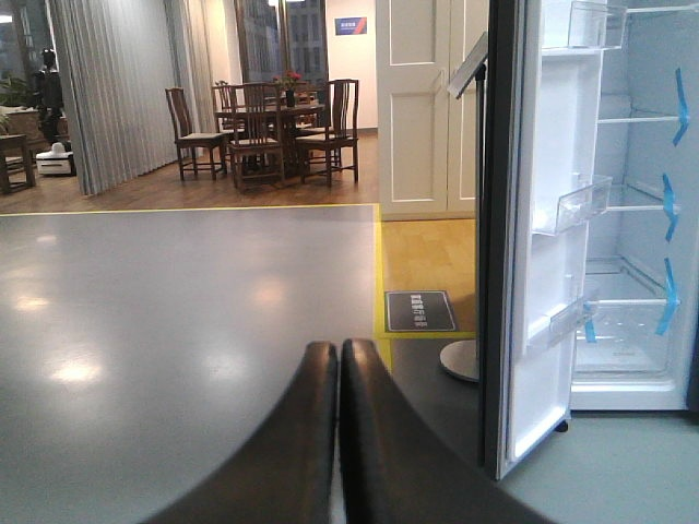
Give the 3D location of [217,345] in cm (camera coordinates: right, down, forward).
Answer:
(-48.9, 44.0, 220.8)

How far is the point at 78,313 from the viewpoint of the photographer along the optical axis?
2613mm

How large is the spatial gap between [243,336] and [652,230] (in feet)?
5.084

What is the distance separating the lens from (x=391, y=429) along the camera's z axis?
0.082 meters

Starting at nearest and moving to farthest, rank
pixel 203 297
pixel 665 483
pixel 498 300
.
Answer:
1. pixel 498 300
2. pixel 665 483
3. pixel 203 297

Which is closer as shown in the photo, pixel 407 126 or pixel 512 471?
pixel 512 471

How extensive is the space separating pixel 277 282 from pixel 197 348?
0.753 m

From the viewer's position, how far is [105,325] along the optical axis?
2452 millimetres

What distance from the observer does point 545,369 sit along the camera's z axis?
54.91 inches

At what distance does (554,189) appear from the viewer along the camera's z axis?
1255 mm

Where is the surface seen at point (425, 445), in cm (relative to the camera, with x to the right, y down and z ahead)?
(1.3, 3.0, 7.8)

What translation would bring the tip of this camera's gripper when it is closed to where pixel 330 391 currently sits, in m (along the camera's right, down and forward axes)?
(-0.002, -0.003, -0.027)

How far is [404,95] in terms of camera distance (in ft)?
12.357

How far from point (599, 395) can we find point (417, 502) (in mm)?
1782

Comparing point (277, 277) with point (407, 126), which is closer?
point (277, 277)

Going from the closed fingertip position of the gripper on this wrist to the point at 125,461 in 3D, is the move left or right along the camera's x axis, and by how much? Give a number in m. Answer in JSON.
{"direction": "left", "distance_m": 0.607}

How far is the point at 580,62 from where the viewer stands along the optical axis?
3.985ft

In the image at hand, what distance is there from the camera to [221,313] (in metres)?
2.505

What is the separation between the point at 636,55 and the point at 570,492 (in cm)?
134.3

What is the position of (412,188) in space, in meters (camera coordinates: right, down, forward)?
(0.546, -0.364, 3.948)

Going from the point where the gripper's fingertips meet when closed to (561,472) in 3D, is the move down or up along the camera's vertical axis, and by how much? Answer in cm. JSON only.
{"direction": "down", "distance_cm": 57.6}

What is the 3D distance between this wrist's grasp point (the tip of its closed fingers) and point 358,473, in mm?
38

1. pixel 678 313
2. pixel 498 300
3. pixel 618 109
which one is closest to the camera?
pixel 498 300

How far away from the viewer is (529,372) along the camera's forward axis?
1321 mm

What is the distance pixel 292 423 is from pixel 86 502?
1.604 meters

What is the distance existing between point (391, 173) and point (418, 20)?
1.040 m

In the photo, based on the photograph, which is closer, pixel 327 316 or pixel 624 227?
pixel 624 227
